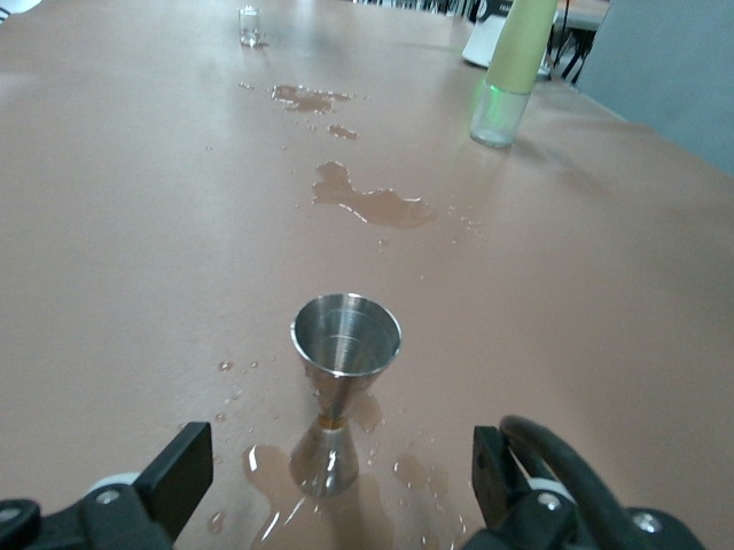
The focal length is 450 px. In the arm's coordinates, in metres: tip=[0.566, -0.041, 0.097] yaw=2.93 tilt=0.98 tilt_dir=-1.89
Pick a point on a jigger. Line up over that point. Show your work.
Jigger: pixel (343, 378)
Spot straight below the gripper: below the picture
Error right in the picture: about 0.000 m
Error up in the picture: about 0.025 m
Picture right, in the arm's axes = (cos(yaw), sin(yaw)) = (cos(2.93), sin(2.93)) = (-0.978, 0.210)
Picture up, in the arm's axes = (-sin(yaw), cos(yaw)) = (-0.210, -0.978)
Move = error right * picture right + error up * picture up = 0.000 * (-0.978, 0.210) + 0.025 * (-0.210, -0.978) = (-0.005, -0.024) m
New position = tip + move = (0.566, -0.041) + (-0.005, -0.024) = (0.561, -0.065) m
Length of the move = sqrt((-0.005)^2 + (-0.024)^2) = 0.025 m
Already lined up (within 0.02 m)? 0.025 >= 0.02, so no
